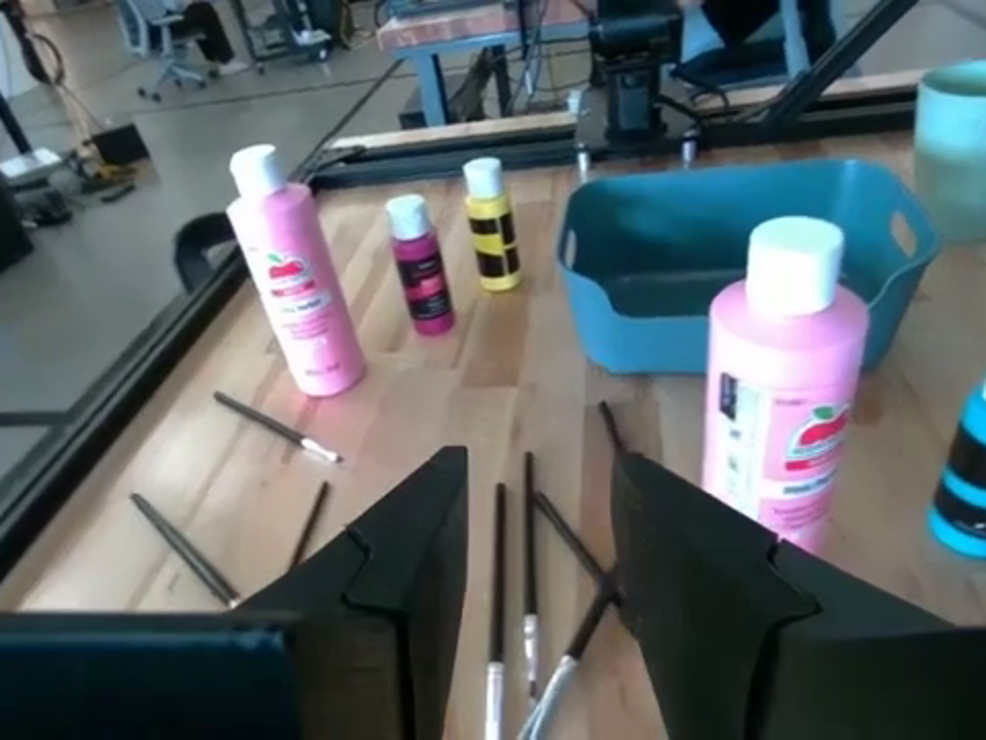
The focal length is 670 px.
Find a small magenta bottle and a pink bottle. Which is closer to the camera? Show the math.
Small magenta bottle: pixel (418, 253), depth ≈ 45.7 cm
Pink bottle: pixel (787, 346), depth ≈ 21.0 cm
Comparison: 21.0 < 45.7
Answer: pink bottle
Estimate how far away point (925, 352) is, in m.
0.392
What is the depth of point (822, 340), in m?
0.210
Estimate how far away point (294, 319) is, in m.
0.417
